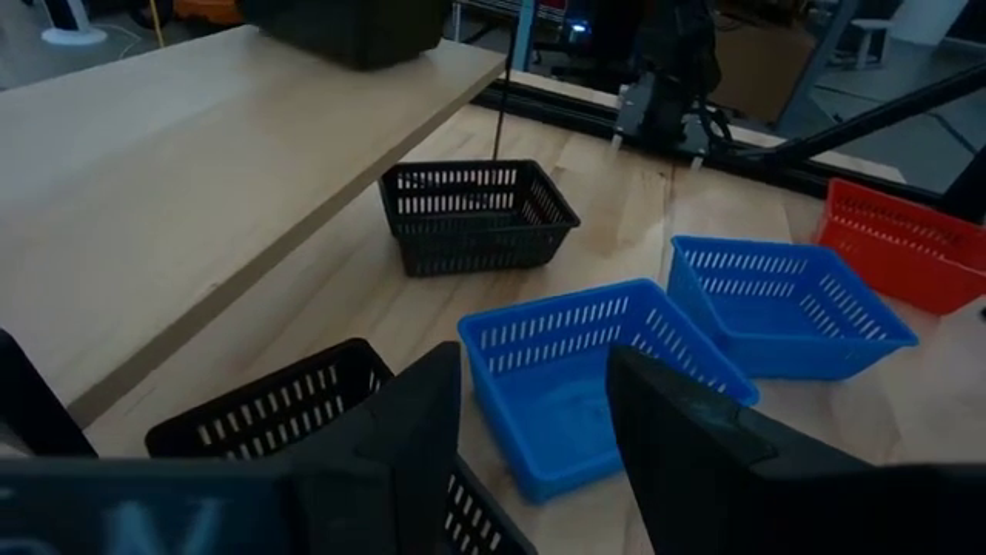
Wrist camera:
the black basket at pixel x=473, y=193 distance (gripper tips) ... 0.398 m
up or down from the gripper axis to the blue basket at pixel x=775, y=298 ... down
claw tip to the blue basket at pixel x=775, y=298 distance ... 0.433 m
